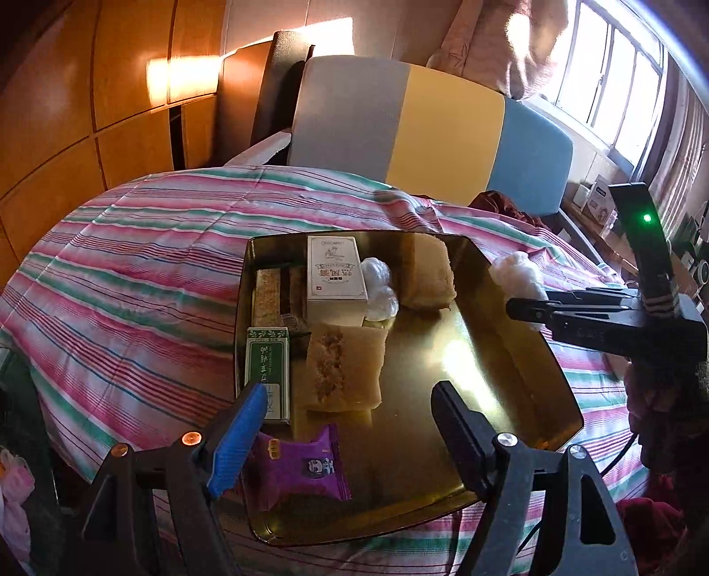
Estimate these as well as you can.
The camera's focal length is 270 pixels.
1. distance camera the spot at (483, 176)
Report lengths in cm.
83.0 centimetres
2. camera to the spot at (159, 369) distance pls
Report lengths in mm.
205 millimetres
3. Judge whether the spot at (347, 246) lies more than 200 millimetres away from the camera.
Yes
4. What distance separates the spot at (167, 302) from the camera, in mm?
257 millimetres
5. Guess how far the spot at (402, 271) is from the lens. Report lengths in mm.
289 millimetres
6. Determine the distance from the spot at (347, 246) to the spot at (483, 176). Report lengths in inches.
33.9 inches
